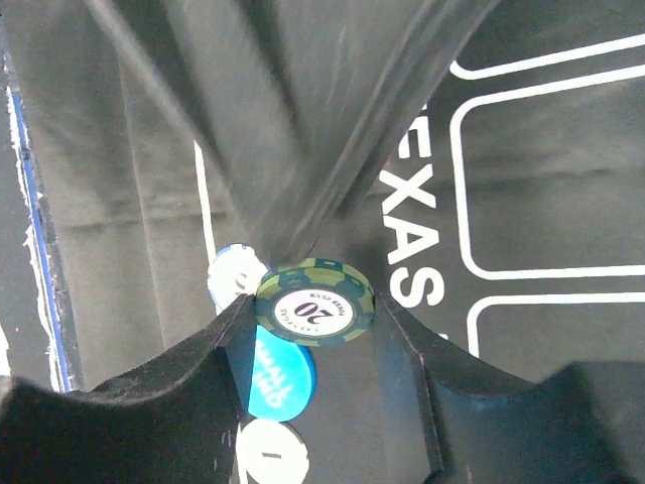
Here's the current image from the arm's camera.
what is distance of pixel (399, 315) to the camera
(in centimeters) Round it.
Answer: 12
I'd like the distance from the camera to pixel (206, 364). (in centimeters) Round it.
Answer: 9
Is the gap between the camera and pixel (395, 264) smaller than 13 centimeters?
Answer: No.
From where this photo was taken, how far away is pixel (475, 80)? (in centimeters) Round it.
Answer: 17
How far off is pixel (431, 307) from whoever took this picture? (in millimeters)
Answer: 185
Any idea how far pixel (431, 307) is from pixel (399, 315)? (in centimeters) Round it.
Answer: 7
